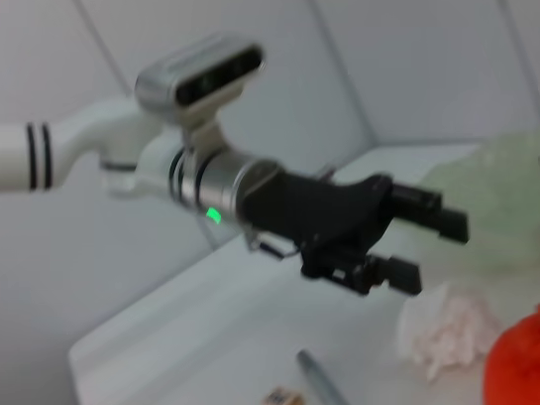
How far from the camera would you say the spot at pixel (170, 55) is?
About 0.93 metres from the camera.

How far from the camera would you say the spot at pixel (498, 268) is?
About 0.51 metres from the camera.

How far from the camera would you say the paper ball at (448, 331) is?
About 0.41 metres from the camera.

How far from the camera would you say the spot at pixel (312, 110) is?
About 1.03 metres from the camera.

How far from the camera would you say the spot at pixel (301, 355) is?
About 0.51 metres from the camera.

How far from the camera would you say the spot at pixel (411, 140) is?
About 0.97 metres from the camera.

